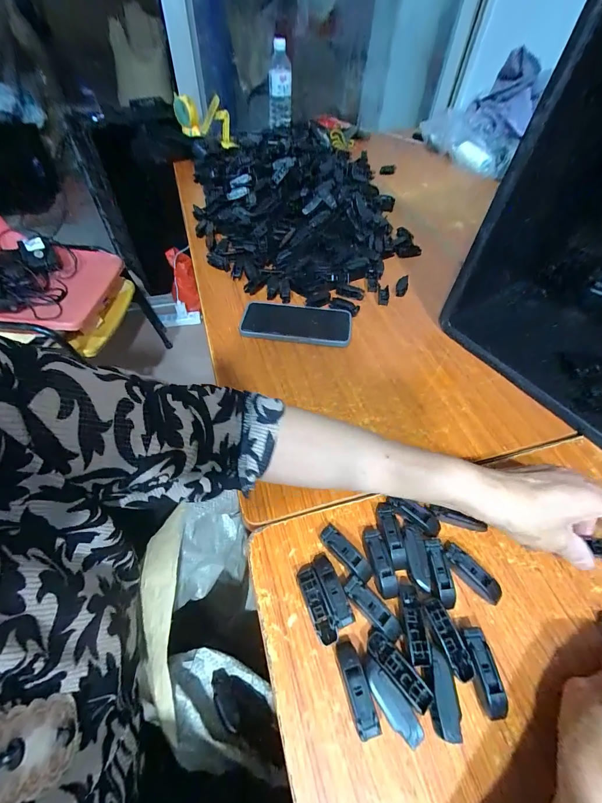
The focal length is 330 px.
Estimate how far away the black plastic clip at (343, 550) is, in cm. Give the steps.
Edges: (323, 529), (370, 579)
True span ≈ 6.3 cm
Span in the image = √((370 - 323)² + (579 - 529)²) = 69 px
Distance = focal length × true span / span in the image = 330 × 6.3 / 69 = 30.1 cm
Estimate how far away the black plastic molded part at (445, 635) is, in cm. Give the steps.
Edges: (426, 599), (471, 680)
True span ≈ 7.6 cm
Span in the image = √((471 - 426)² + (680 - 599)²) = 93 px
Distance = focal length × true span / span in the image = 330 × 7.6 / 93 = 27.0 cm
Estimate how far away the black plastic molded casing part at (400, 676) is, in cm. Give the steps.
Edges: (369, 634), (429, 707)
True span ≈ 7.3 cm
Span in the image = √((429 - 369)² + (707 - 634)²) = 94 px
Distance = focal length × true span / span in the image = 330 × 7.3 / 94 = 25.6 cm
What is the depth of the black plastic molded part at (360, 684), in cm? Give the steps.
Edges: (342, 639), (371, 739)
True span ≈ 7.8 cm
Span in the image = √((371 - 342)² + (739 - 639)²) = 104 px
Distance = focal length × true span / span in the image = 330 × 7.8 / 104 = 24.8 cm
